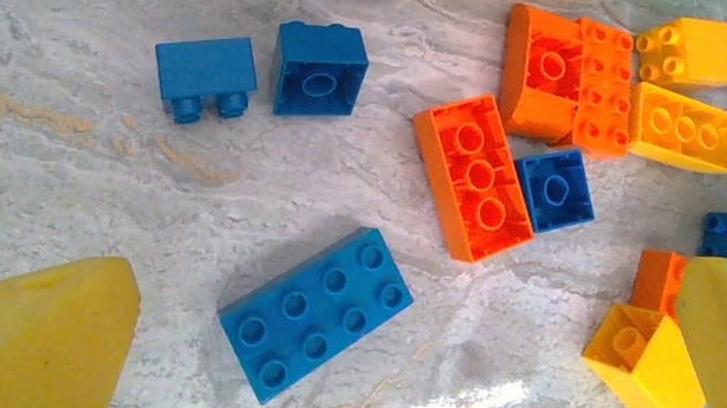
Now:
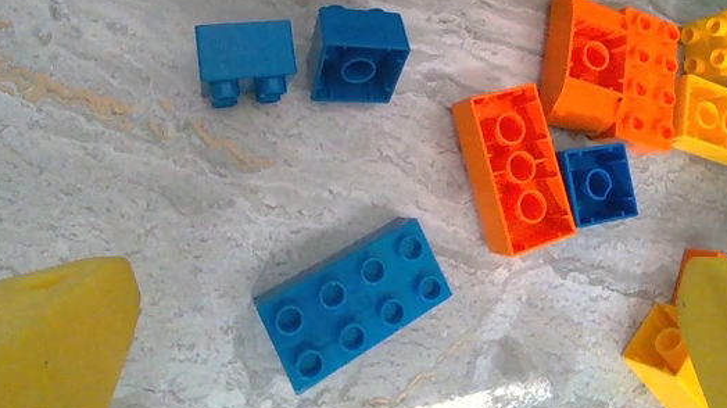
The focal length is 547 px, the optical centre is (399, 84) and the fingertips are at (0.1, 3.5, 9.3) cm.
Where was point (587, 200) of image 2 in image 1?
[545, 206]
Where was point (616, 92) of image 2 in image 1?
[572, 100]
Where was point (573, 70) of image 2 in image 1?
[530, 80]
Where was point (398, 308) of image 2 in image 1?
[361, 316]
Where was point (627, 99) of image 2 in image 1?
[583, 107]
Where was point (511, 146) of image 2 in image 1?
[470, 155]
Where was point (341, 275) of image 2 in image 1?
[303, 285]
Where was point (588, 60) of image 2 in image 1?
[545, 70]
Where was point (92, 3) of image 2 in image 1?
[52, 22]
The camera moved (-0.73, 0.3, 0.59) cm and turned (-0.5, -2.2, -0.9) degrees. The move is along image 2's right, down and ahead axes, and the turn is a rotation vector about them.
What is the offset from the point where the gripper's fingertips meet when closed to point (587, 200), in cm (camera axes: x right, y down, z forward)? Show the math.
Same point in image 1: (545, 206)
Lens distortion: small
With the camera's turn undone = (545, 206) rotated by (0.5, 2.2, 0.9) degrees = (566, 205)
Disparity in x = 566 − 587 = -21 px
Pixels from centre = 566 − 399 = 167 px
Depth = (focal length × move right − pixels from centre × move ahead) ÷ disparity = (547 × (-0.73) − 167 × 0.59) ÷ (-21) = (-399.31 − 98.53) ÷ (-21) = -497.84 ÷ (-21) = 23.7 cm
Right of the camera = (x − centre x) × depth ÷ focal length = (587 − 399) × 23.7 ÷ 547 = 8.1 cm
Down from the camera = (y − centre y) × depth ÷ focal length = (200 − 84) × 23.7 ÷ 547 = 5.0 cm
From the fingertips = (right, down, depth) − fingertips = (8.1, 5.0, 23.7) − (0.1, 3.5, 9.3) = (8.0, 1.5, 14.4) cm
Between the fingers? no
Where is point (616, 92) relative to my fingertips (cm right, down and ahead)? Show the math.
Same point in image 1: (572, 100)
Lens distortion: small
With the camera's turn undone = (572, 100) rotated by (0.5, 2.2, 0.9) degrees = (595, 98)
Disparity in x = 595 − 616 = -21 px
Pixels from centre = 595 − 399 = 196 px
Depth = (focal length × move right − pixels from centre × move ahead) ÷ disparity = (547 × (-0.73) − 196 × 0.59) ÷ (-21) = (-399.31 − 115.64) ÷ (-21) = -514.95 ÷ (-21) = 24.5 cm
Right of the camera = (x − centre x) × depth ÷ focal length = (616 − 399) × 24.5 ÷ 547 = 9.7 cm
Down from the camera = (y − centre y) × depth ÷ focal length = (92 − 84) × 24.5 ÷ 547 = 0.4 cm
From the fingertips = (right, down, depth) − fingertips = (9.7, 0.4, 24.5) − (0.1, 3.5, 9.3) = (9.6, -3.1, 15.2) cm
Between the fingers? no
